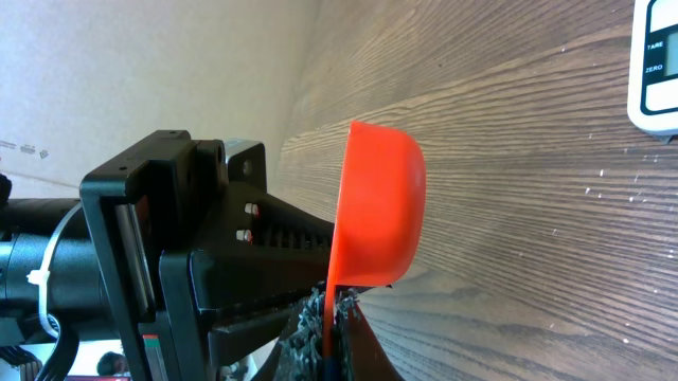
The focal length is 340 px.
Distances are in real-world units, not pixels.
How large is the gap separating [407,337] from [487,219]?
0.378 feet

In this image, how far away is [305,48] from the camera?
0.808m

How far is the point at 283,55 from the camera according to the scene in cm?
78.7

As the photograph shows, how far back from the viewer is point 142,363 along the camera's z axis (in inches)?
4.58

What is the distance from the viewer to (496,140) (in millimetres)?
243

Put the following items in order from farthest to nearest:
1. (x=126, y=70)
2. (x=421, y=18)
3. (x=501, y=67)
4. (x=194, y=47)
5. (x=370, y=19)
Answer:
(x=194, y=47), (x=126, y=70), (x=370, y=19), (x=421, y=18), (x=501, y=67)

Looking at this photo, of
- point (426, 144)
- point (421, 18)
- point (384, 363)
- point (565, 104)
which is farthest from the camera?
point (421, 18)

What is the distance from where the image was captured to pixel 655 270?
14.7 cm

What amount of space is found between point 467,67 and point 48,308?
1.009ft

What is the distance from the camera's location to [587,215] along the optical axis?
0.581 ft

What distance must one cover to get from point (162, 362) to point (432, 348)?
0.628 ft

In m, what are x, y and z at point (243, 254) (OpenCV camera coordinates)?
(-0.030, 0.021, 0.112)

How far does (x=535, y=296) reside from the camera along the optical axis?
0.190 m

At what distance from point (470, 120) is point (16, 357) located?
0.294 meters

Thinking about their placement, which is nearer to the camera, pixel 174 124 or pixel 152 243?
pixel 152 243

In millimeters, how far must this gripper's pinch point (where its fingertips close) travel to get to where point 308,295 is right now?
38

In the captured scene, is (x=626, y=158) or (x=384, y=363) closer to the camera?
(x=384, y=363)

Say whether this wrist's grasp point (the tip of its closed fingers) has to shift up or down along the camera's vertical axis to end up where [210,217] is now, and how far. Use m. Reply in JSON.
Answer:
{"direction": "up", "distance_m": 0.024}

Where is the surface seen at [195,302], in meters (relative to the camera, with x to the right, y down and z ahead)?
(-0.045, 0.036, 0.109)

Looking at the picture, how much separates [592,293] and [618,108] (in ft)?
0.314

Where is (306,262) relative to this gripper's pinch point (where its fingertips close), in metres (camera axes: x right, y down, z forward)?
(-0.010, -0.009, 0.028)

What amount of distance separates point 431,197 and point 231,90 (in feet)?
1.925

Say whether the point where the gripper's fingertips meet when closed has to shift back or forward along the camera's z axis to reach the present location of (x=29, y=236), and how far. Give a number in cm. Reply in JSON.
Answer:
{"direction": "forward", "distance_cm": 1.9}

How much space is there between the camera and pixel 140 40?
2.164 ft

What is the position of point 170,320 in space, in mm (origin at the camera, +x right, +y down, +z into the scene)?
(-53, 42, 109)

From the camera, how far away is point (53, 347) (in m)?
0.115

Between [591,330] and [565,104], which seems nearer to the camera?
[591,330]
